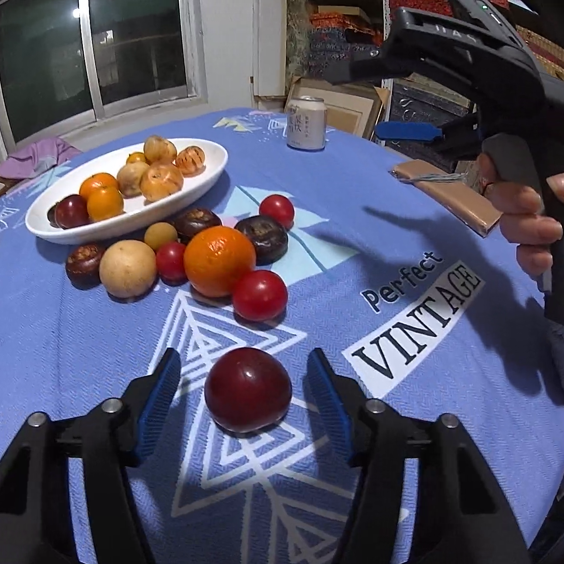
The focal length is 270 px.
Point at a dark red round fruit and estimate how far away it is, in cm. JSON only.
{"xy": [247, 391], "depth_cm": 10.2}
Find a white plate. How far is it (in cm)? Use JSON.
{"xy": [138, 215], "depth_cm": 19.7}
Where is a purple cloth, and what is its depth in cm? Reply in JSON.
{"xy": [44, 154], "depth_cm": 75.7}
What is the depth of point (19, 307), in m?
0.18
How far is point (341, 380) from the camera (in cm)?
9.1
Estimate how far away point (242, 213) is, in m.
0.25
